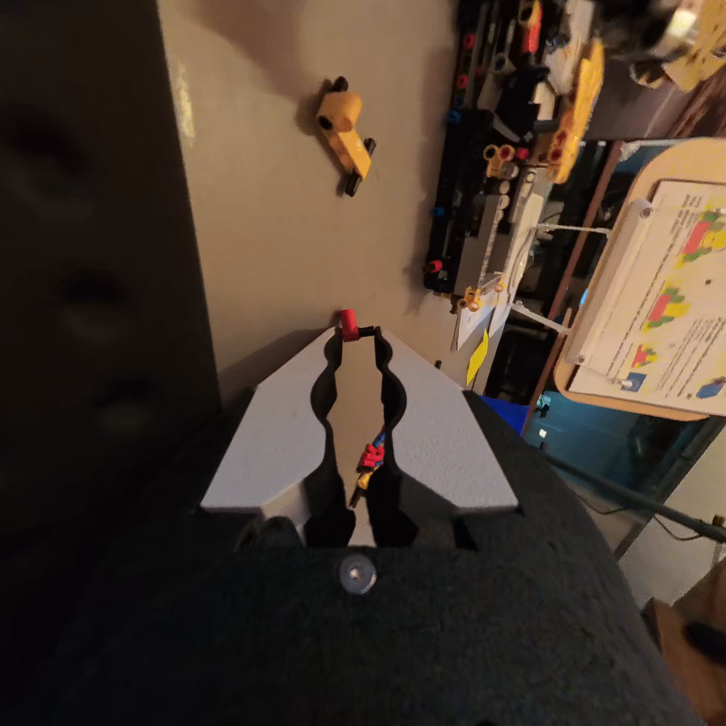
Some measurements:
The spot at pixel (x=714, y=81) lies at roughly thirty-two centimetres from the camera.
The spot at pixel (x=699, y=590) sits three hundred forty-five centimetres from the camera.
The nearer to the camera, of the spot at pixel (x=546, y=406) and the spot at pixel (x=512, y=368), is the spot at pixel (x=512, y=368).
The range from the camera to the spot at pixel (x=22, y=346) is five centimetres.
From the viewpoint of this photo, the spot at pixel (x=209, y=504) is six centimetres away.
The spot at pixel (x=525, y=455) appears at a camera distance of seven centimetres.
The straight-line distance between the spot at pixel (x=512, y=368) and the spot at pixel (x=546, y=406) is one hundred fifty-two centimetres.
